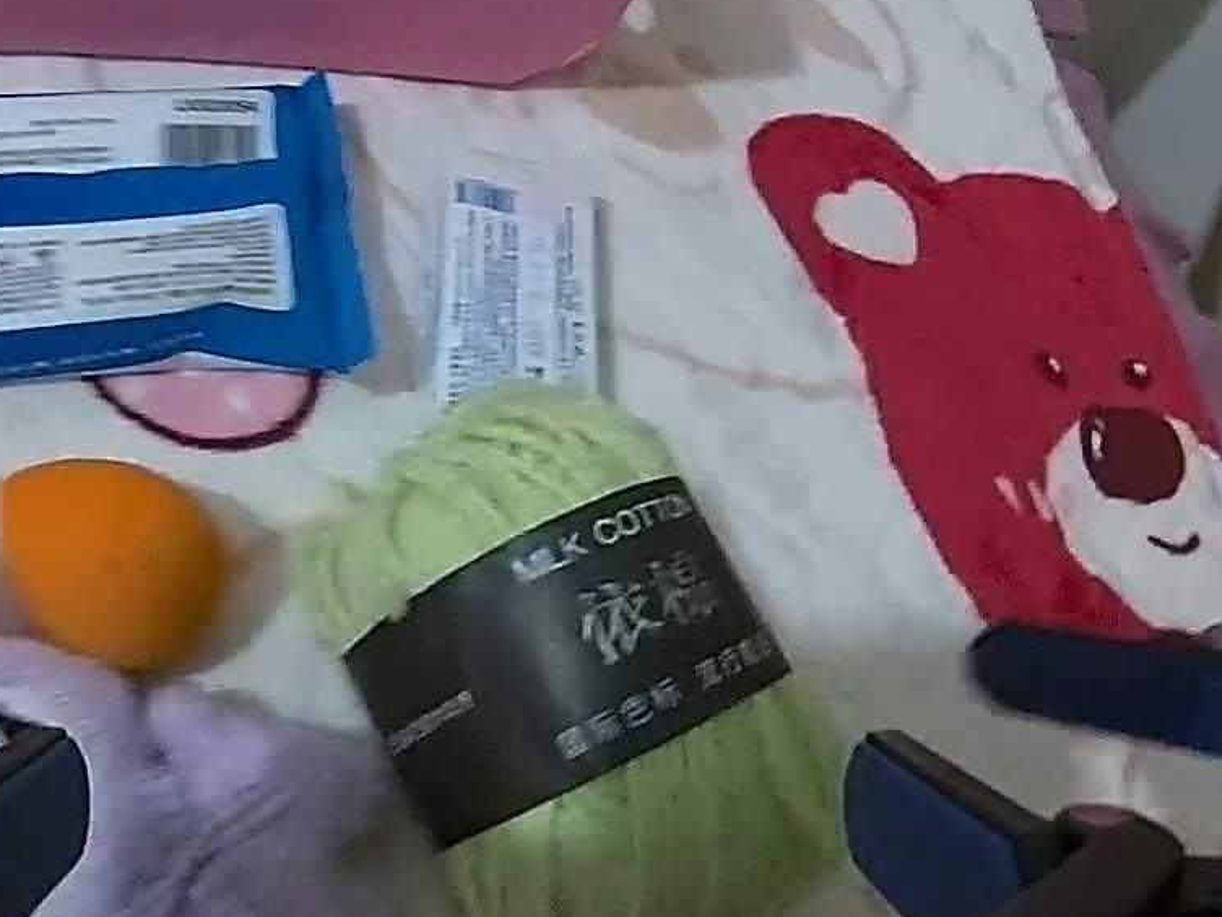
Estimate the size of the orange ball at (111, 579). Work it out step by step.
True size ≈ 4.1 cm
Edges: (111, 460), (111, 667)
Apparent size = 667 − 460 = 207 px
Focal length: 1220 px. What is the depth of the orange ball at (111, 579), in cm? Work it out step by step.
Distance = focal length × true size ÷ apparent size = 1220 × 4.1 ÷ 207 = 24.2 cm
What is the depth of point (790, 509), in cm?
32.0
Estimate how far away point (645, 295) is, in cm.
33.5
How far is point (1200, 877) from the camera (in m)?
0.082
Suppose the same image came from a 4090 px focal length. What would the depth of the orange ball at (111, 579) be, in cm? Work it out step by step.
Distance = focal length × true size ÷ apparent size = 4090 × 4.1 ÷ 207 = 81.0 cm
